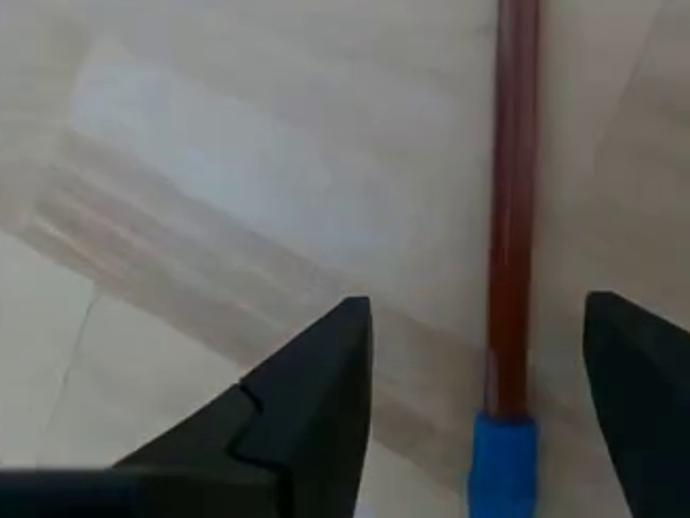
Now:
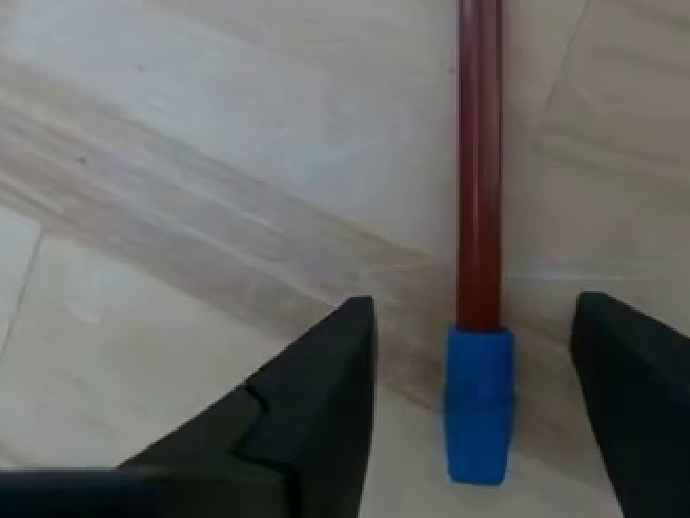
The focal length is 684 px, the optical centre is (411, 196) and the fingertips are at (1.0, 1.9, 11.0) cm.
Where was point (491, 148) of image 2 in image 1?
[522, 214]
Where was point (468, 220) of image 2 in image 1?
[497, 289]
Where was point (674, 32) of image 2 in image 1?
out of view
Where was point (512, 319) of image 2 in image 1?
[536, 403]
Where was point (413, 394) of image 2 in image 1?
[439, 474]
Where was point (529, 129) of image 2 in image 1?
[554, 218]
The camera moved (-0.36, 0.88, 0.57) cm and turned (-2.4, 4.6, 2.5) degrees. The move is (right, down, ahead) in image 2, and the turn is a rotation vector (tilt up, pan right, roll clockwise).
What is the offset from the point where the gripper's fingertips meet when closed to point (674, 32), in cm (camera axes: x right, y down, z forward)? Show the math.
Same point in image 1: out of view, so can't triangulate
Depth ≈ 10.0 cm
Right of the camera = (x − centre x) × depth ÷ focal length = (674 − 411) × 10.0 ÷ 684 = 3.8 cm
Down from the camera = (y − centre y) × depth ÷ focal length = (32 − 196) × 10.0 ÷ 684 = -2.4 cm
From the fingertips = (right, down, depth) − fingertips = (3.8, -2.4, 10.0) − (1.0, 1.9, 11.0) = (2.8, -4.3, -1.0) cm
If I closed now, would that point be between the fingertips? no
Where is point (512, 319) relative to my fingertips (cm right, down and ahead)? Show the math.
Same point in image 1: (536, 403)
Lens distortion: small
Corrected for the turn = (536, 403) rotated by (2.4, -4.6, -2.5) degrees = (487, 366)
Disparity in y = 366 − 319 = 47 px
Pixels from centre = 366 − 196 = 170 px
Depth = (focal length × move down − pixels from centre × move ahead) ÷ disparity = (684 × 0.88 − 170 × 0.57) ÷ 47 = (601.92 − 96.9) ÷ 47 = 505.02 ÷ 47 = 10.7 cm
Right of the camera = (x − centre x) × depth ÷ focal length = (512 − 411) × 10.7 ÷ 684 = 1.6 cm
Down from the camera = (y − centre y) × depth ÷ focal length = (319 − 196) × 10.7 ÷ 684 = 1.9 cm
From the fingertips = (right, down, depth) − fingertips = (1.6, 1.9, 10.7) − (1.0, 1.9, 11.0) = (0.6, 0.0, -0.3) cm
If I closed now, would that point be between the fingertips? yes
